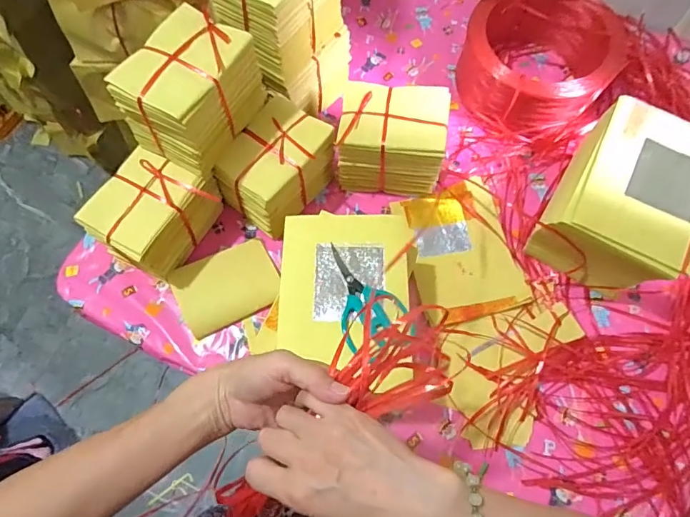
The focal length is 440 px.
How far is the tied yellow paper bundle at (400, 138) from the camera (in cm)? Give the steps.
Opposite edges: (336, 138), (447, 138)
True span: about 18.5 cm
Apparent span = 447 - 336 = 111 px
Distance = focal length * true span / apparent span = 440 * 18.5 / 111 = 73.3 cm
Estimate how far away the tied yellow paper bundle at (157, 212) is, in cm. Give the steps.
Opposite edges: (185, 169), (118, 257)
True span: about 17.2 cm
Apparent span = sqrt((185 - 118)^2 + (257 - 169)^2) = 111 px
Distance = focal length * true span / apparent span = 440 * 17.2 / 111 = 68.2 cm
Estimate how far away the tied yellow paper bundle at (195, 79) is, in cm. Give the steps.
Opposite edges: (237, 28), (145, 148)
True span: about 21.3 cm
Apparent span = sqrt((237 - 145)^2 + (148 - 28)^2) = 151 px
Distance = focal length * true span / apparent span = 440 * 21.3 / 151 = 62.1 cm
